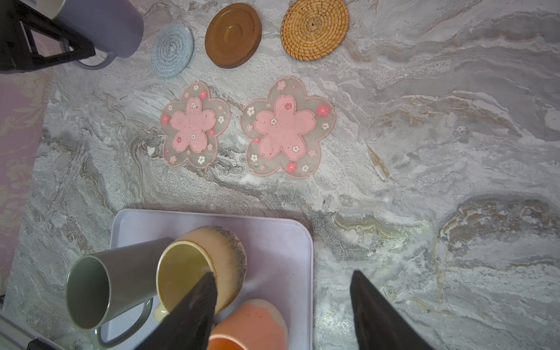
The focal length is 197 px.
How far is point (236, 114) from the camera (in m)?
0.34
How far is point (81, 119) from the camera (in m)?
0.46
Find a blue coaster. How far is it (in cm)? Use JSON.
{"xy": [172, 50], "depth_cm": 39.2}
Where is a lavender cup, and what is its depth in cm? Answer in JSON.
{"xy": [105, 27], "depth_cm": 26.5}
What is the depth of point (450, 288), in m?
0.23
